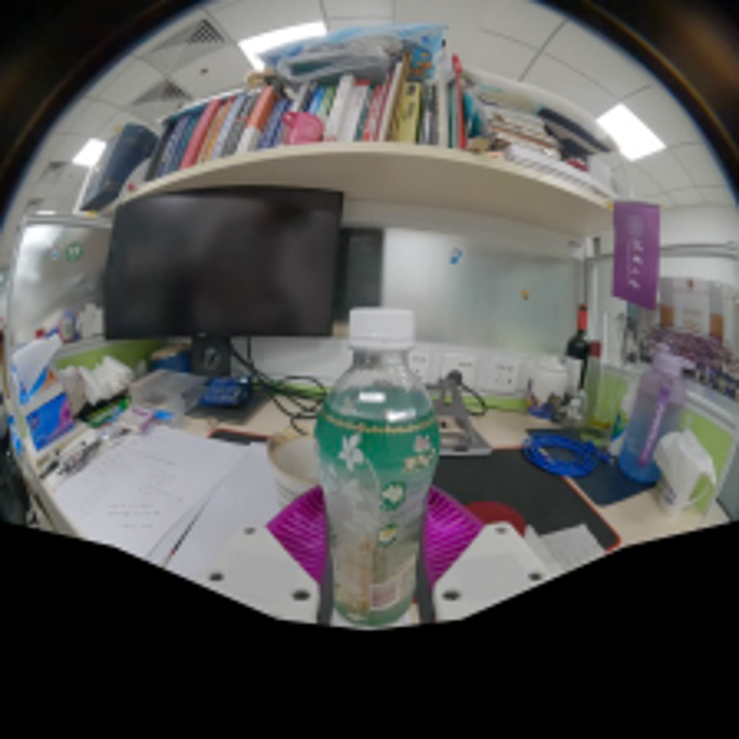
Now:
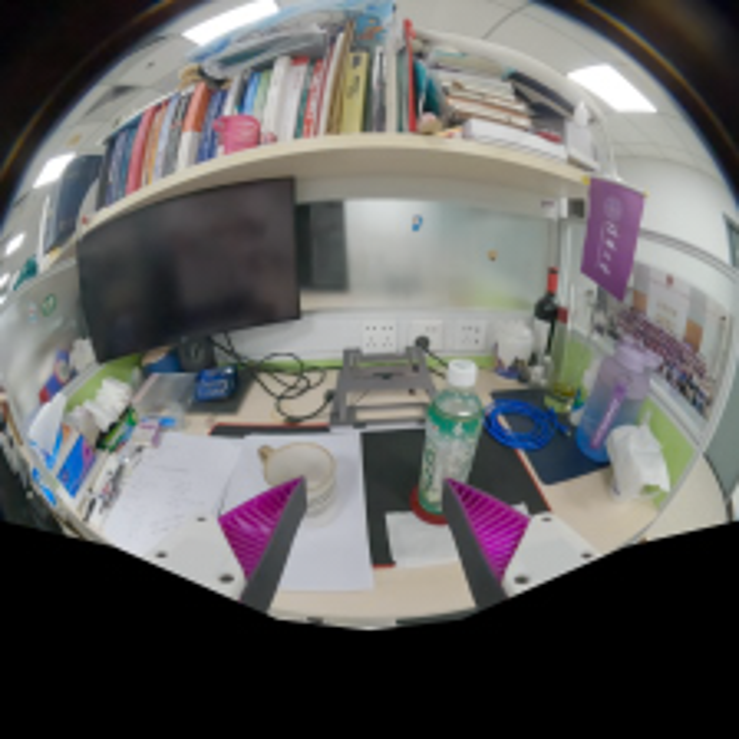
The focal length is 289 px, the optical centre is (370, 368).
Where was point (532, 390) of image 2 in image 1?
[567, 429]
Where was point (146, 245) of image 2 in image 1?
[186, 228]
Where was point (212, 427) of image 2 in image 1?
[214, 431]
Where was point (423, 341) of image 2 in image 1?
[457, 375]
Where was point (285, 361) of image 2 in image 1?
[306, 385]
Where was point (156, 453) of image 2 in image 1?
[142, 440]
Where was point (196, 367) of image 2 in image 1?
[208, 372]
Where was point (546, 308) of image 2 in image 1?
[577, 345]
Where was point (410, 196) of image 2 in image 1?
[450, 229]
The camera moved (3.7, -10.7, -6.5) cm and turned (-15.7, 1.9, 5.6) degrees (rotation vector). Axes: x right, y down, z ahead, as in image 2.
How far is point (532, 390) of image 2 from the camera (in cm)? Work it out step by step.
In image 1: (567, 429)
Lens distortion: too large to triangulate
Estimated depth ≈ 61.0 cm
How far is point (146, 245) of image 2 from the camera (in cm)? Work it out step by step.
In image 1: (186, 228)
Lens distortion: too large to triangulate
Estimated depth ≈ 41.1 cm
